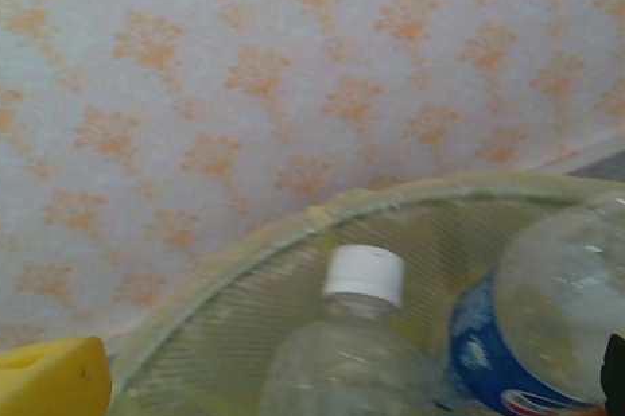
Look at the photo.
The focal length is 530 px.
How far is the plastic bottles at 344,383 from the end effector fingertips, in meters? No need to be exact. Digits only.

0.09

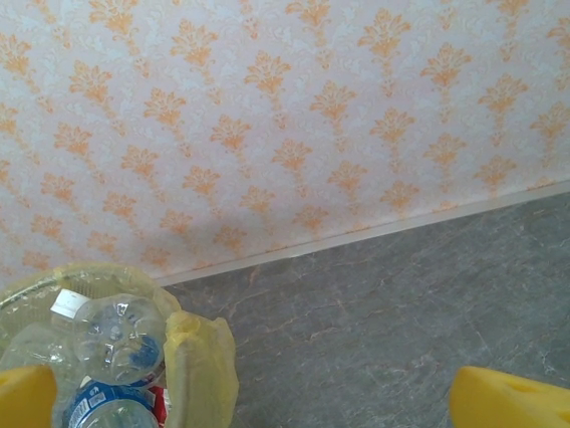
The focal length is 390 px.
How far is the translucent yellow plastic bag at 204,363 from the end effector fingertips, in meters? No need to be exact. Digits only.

0.16

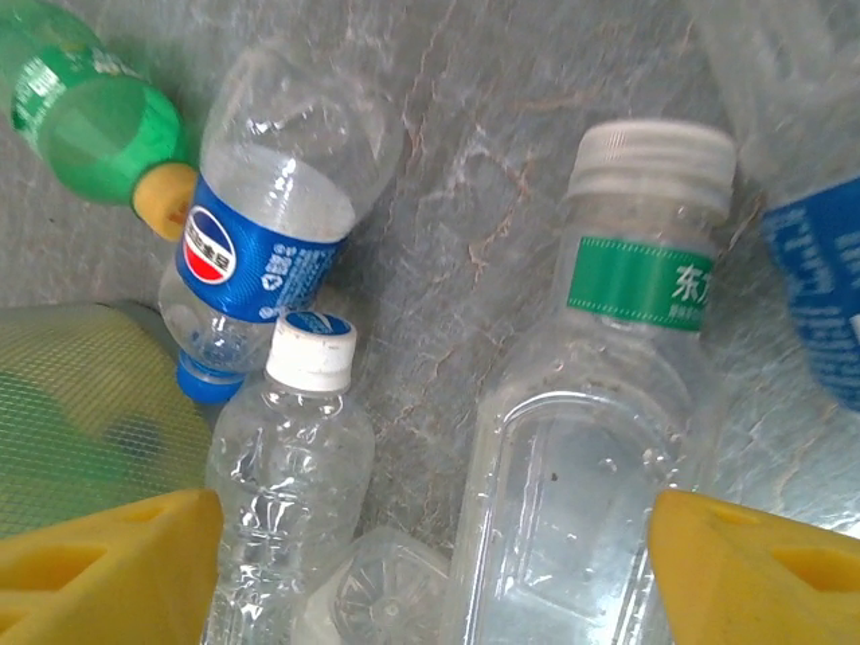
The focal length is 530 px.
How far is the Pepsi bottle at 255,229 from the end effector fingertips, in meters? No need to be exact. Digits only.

0.12

